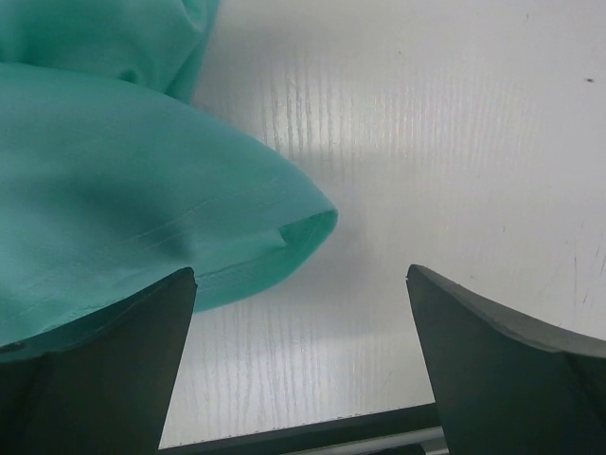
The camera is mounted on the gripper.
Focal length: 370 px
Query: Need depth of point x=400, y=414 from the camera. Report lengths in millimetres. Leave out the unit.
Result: 216
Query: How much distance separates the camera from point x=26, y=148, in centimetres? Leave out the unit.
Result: 11.7
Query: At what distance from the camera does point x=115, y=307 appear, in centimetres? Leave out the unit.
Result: 10.3
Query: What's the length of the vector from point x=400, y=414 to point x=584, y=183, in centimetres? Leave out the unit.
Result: 16.3
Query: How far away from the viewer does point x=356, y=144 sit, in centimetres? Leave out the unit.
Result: 16.4
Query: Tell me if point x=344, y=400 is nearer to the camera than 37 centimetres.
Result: Yes.
